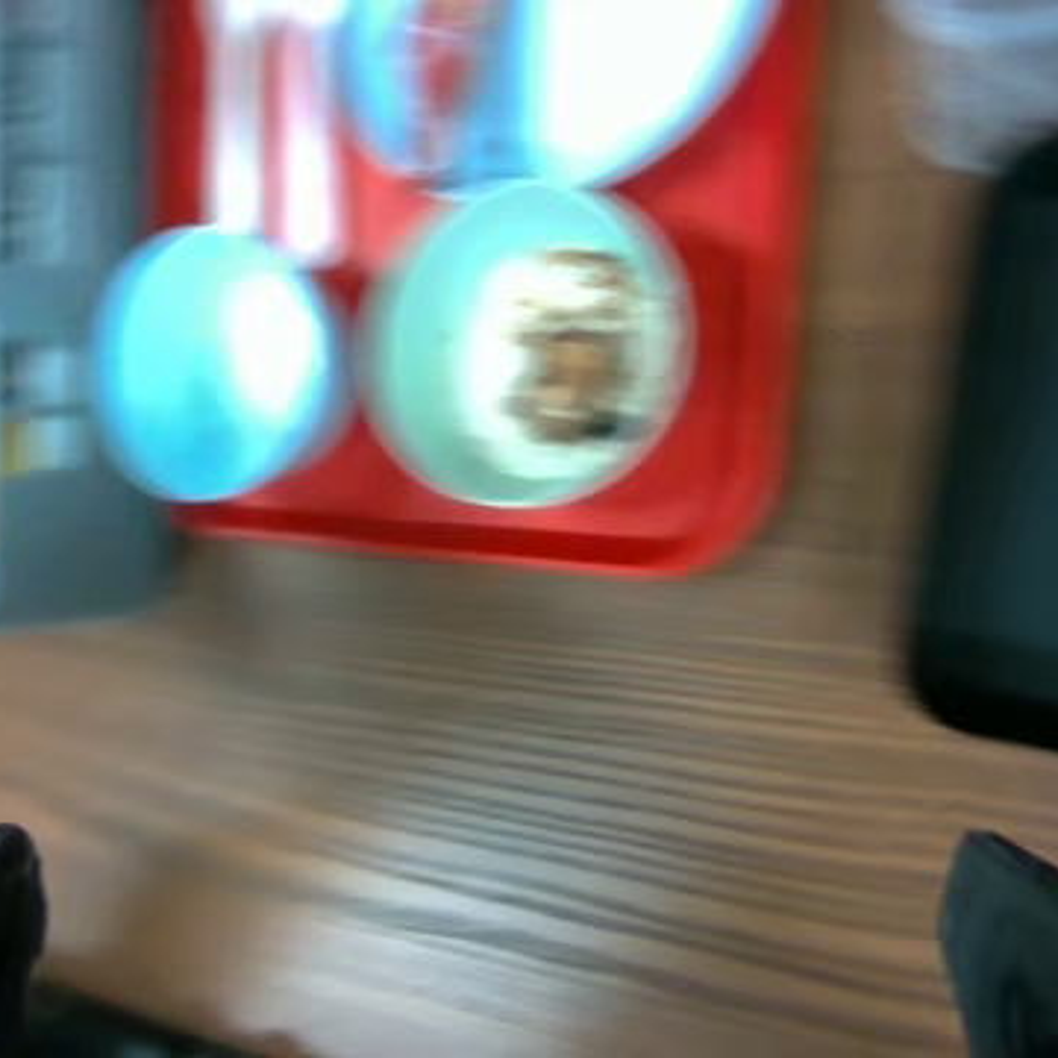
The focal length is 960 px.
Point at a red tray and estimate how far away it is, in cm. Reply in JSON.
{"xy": [724, 192], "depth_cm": 36.0}
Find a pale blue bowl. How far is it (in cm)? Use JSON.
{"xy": [221, 380], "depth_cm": 46.6}
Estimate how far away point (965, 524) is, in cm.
32.9
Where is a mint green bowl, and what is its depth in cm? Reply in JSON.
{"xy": [436, 383], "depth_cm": 39.4}
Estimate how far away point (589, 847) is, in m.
0.396
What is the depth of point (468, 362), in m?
0.396
